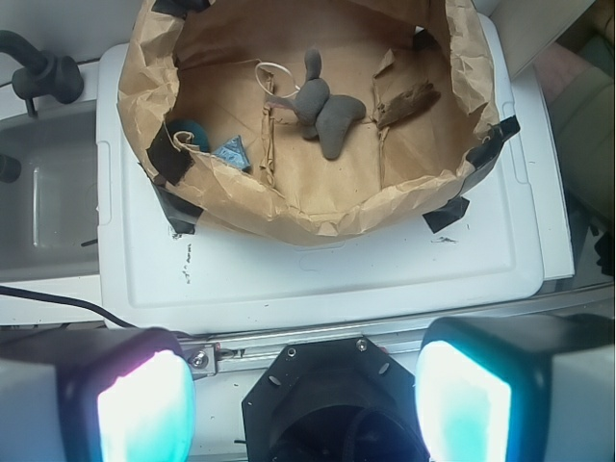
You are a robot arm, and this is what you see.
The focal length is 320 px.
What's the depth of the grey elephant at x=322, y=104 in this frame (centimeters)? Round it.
27 cm
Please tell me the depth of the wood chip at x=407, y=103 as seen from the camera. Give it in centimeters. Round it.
28 cm
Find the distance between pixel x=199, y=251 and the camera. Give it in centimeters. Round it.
29 cm
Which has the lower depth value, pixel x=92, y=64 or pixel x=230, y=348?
pixel x=230, y=348
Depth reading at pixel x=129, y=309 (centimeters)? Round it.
29 cm
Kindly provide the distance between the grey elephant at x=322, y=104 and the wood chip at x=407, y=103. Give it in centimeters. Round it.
8 cm
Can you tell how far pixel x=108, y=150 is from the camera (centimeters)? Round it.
30 cm
